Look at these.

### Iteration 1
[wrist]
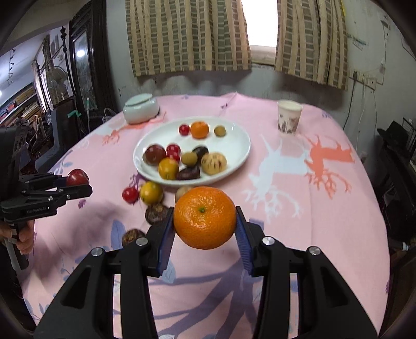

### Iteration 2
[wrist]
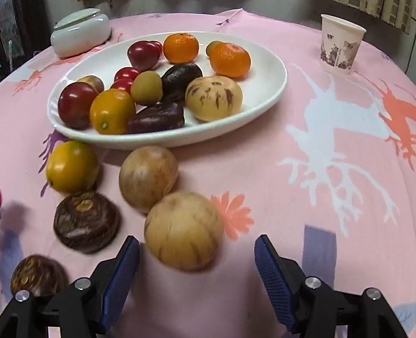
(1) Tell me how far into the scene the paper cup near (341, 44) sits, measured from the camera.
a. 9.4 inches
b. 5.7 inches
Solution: a
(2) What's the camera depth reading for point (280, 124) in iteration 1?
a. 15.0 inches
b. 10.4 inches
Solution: a
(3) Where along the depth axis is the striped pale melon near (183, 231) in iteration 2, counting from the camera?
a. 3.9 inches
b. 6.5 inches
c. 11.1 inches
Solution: a
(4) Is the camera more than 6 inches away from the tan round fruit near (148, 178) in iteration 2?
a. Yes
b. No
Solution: b
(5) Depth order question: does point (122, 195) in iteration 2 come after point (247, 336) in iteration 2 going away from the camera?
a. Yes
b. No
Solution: a
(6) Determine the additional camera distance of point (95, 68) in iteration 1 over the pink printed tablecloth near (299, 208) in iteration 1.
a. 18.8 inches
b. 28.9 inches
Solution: b
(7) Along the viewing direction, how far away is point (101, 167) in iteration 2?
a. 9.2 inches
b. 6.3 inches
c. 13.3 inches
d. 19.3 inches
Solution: b
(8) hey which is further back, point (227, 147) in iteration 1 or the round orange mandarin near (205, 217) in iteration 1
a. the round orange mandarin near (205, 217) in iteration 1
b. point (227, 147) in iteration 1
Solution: b
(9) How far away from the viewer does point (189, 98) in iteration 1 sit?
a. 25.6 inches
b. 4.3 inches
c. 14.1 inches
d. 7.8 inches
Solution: a
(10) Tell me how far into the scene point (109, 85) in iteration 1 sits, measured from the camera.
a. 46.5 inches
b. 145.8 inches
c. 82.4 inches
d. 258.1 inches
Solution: a
